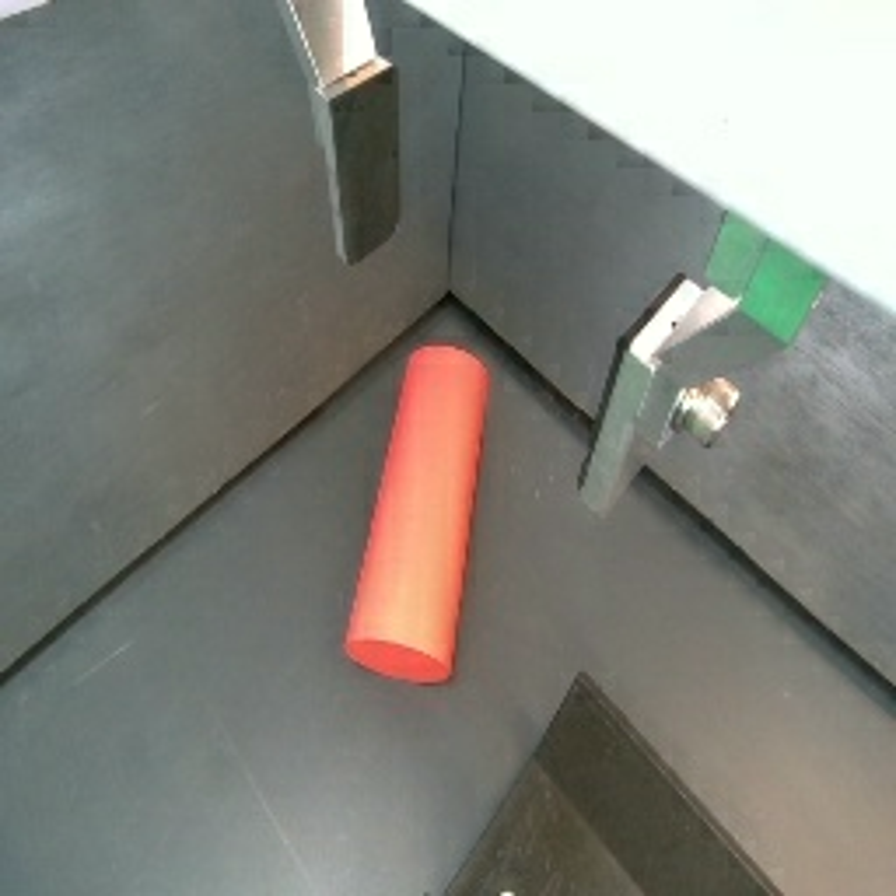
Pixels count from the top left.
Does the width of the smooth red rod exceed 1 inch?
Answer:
yes
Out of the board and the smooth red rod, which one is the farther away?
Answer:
the smooth red rod
